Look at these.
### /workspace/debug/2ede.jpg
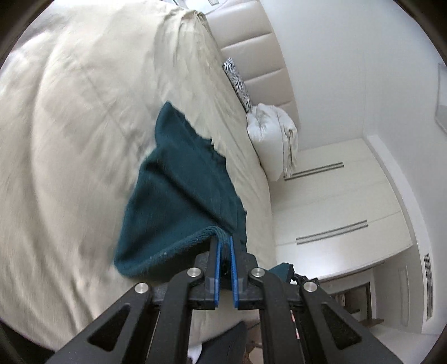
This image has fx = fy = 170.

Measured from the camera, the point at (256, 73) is 1.46 m away.
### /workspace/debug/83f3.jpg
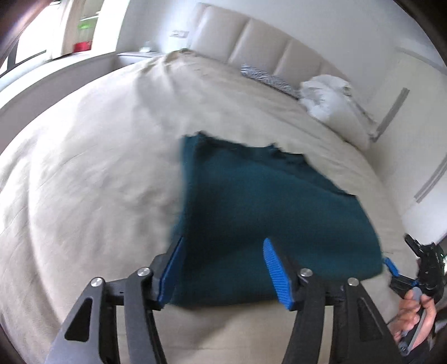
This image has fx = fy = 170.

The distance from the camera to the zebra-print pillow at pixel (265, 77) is 1.19 m.
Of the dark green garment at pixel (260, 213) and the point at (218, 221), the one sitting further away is the dark green garment at pixel (260, 213).
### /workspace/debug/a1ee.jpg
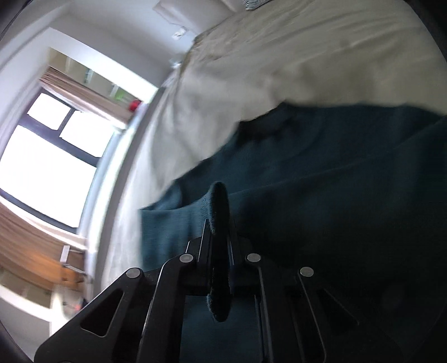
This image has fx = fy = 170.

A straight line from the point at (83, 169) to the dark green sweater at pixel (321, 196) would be 2.53 m long.
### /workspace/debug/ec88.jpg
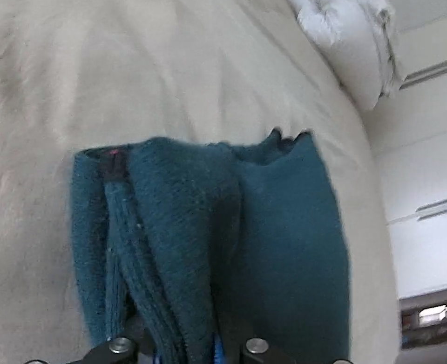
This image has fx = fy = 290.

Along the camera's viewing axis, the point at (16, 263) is 0.08 m out.
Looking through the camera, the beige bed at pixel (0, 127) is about 0.08 m away.
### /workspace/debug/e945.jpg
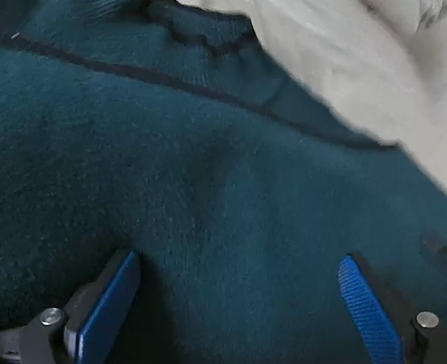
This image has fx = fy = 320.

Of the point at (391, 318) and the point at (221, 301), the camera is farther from the point at (221, 301).
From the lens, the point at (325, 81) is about 0.34 m away.
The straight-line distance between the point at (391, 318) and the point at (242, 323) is 0.07 m.
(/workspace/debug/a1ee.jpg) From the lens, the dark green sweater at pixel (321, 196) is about 0.15 m away.
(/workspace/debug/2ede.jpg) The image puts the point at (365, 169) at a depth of 1.87 m.
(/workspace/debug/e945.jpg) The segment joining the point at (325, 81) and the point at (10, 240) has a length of 0.34 m.
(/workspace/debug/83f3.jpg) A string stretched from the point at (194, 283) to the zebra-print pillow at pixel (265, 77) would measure 1.55 m.
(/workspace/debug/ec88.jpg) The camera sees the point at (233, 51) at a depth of 0.30 m.
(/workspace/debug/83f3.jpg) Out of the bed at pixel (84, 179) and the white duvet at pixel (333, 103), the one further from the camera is the white duvet.
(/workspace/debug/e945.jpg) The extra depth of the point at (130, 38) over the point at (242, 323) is 0.04 m.
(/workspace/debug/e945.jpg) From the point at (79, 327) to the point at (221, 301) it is 0.07 m.
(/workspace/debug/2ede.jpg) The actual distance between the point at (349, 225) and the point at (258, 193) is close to 1.49 m.
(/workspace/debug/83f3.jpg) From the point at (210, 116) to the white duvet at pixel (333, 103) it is 1.02 m.
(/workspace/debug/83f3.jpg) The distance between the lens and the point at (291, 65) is 1.26 m.
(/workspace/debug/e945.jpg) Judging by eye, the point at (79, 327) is 0.07 m from the camera.
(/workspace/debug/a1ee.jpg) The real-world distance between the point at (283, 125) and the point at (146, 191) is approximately 0.38 m.
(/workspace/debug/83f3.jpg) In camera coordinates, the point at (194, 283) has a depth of 0.14 m.
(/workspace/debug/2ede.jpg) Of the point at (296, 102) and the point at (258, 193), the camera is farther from the point at (296, 102).
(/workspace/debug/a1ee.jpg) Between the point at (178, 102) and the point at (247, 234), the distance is 0.56 m.
